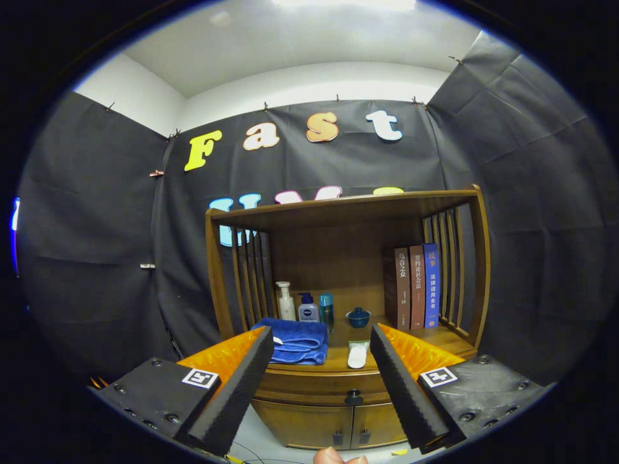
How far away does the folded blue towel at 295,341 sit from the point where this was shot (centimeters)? About 40.5cm
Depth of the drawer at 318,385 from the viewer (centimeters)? About 31.7cm
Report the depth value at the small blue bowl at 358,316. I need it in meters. About 0.548m
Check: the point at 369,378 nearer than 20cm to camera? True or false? False
